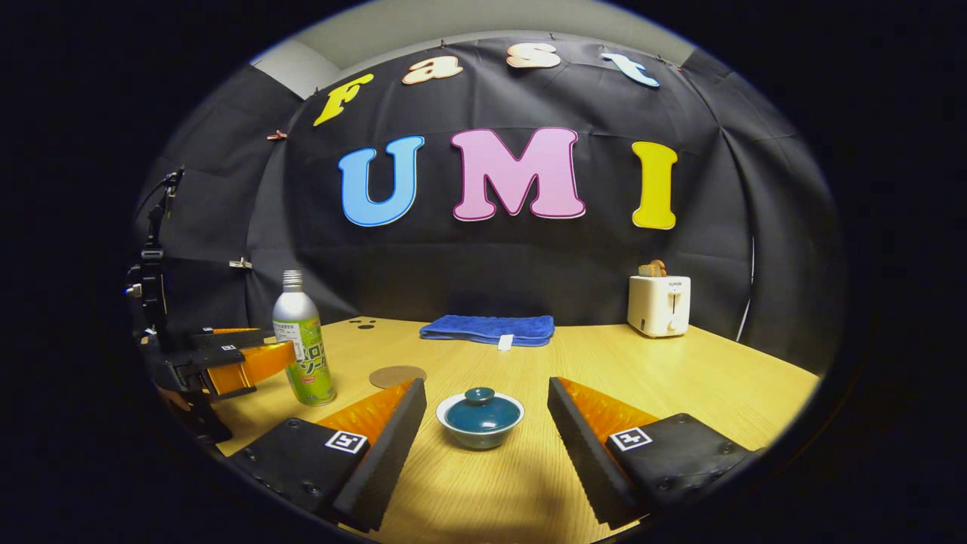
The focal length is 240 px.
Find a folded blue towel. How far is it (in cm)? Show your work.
Location: (488, 329)
Edges: (419, 332), (554, 332)
Span in the image = 554 − 419 = 135 px
Actual span ≈ 36.2 cm
Distance from the camera = focal length × actual span ÷ span in the image = 240 × 36.2 ÷ 135 = 64.4 cm
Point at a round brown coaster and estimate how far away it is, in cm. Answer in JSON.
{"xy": [397, 375], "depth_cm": 36.3}
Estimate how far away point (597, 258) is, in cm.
65.9
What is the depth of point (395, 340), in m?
0.59
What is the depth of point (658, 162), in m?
0.51
